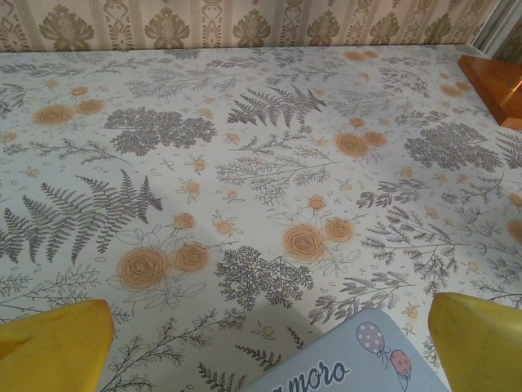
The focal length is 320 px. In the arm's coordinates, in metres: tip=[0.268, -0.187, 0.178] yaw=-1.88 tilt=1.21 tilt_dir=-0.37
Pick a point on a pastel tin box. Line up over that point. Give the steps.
Pastel tin box: at (364, 355)
Going straight down, the gripper lands: below the image
Offset right in the image ~ 0.066 m
Offset up in the image ~ 0.016 m
Image right, in the arm's axes = (cos(yaw), sin(yaw)) = (cos(-1.88), sin(-1.88)) = (-0.304, -0.953)
Image up, in the arm's axes = (-sin(yaw), cos(yaw)) = (0.953, -0.304)
Move = offset right * image right + offset up * image up = 0.066 * (-0.304, -0.953) + 0.016 * (0.953, -0.304) = (-0.005, -0.068) m
Target = tip + move = (0.268, -0.187) + (-0.005, -0.068) = (0.263, -0.255) m
Distance to move = sqrt((-0.005)**2 + (-0.068)**2) = 0.068 m
Already lined up (within 0.02 m)? 0.068 >= 0.02, so no
